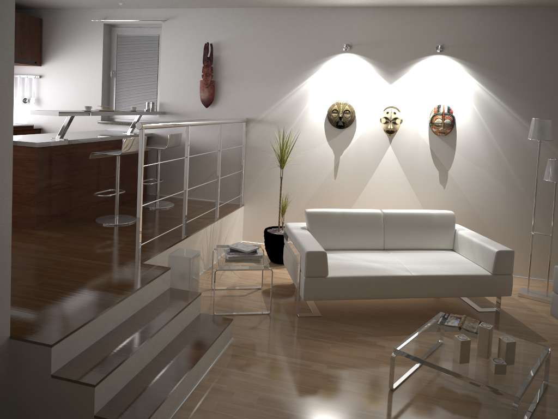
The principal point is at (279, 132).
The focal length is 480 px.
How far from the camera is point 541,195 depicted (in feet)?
16.1

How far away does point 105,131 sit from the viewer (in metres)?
5.88

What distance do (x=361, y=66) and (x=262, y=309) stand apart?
281 centimetres

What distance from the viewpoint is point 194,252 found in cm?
378

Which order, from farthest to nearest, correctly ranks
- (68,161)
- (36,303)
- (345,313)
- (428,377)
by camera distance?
(68,161) > (345,313) > (428,377) > (36,303)

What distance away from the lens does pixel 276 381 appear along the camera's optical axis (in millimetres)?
2902

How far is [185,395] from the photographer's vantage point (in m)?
2.67

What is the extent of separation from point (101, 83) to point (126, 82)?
0.31m

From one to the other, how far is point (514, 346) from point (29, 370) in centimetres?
262

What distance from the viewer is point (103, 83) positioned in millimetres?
6259

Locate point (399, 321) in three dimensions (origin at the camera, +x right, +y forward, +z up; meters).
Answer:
(0.96, 3.81, -1.50)

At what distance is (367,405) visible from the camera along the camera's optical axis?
8.87 ft

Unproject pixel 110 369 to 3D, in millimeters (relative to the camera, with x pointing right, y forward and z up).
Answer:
(-854, 2415, -1193)

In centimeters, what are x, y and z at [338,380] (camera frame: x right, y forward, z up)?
(36, 294, -152)

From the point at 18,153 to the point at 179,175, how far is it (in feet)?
6.75

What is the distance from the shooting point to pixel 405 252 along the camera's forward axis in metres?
4.30

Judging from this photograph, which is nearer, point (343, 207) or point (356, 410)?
point (356, 410)

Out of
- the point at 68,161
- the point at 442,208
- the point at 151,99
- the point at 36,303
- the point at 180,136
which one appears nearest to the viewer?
the point at 36,303

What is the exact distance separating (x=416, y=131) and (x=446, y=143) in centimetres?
34

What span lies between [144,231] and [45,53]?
11.2 ft

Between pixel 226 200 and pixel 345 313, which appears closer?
pixel 345 313

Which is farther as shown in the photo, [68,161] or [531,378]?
[68,161]

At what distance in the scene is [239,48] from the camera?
570cm
